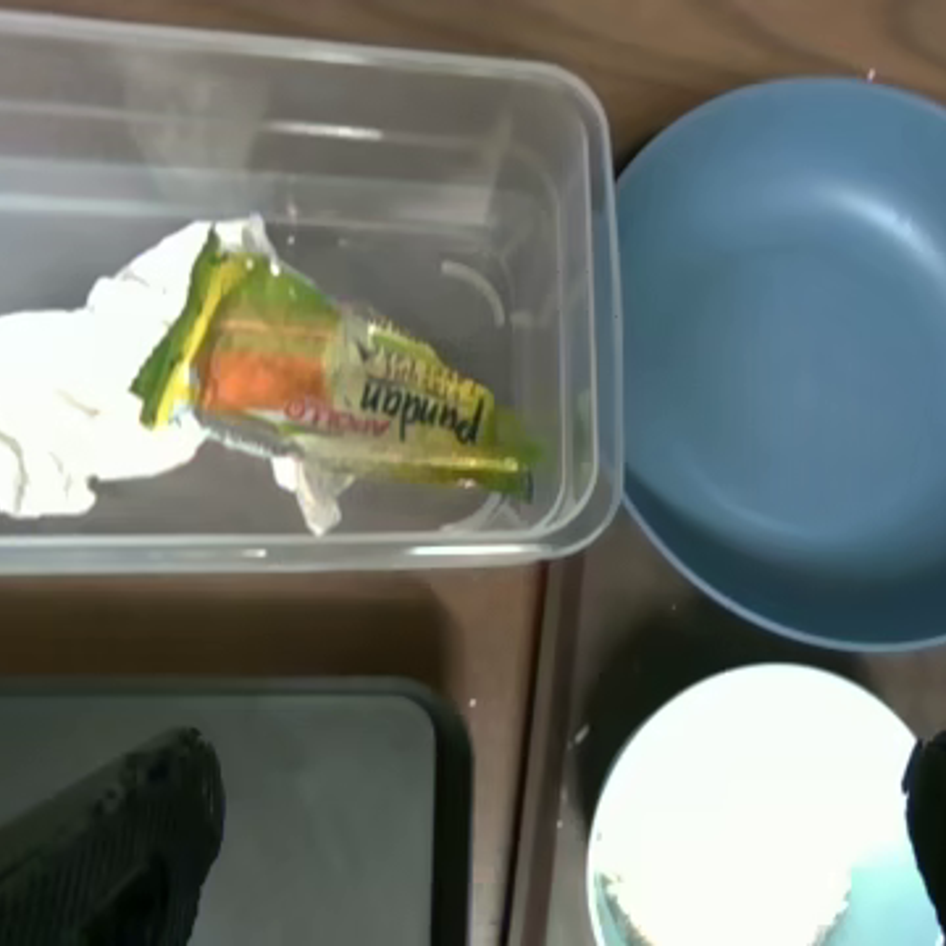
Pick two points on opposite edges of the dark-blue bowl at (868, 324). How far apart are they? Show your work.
Physical span ~ 20.1 cm
Edge pixels: (862, 83), (878, 648)
Span in pixels = sqrt((878 - 862)**2 + (648 - 83)**2) = 565 px
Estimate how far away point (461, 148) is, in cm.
26.1
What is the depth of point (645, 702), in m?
0.309
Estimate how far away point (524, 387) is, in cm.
31.5
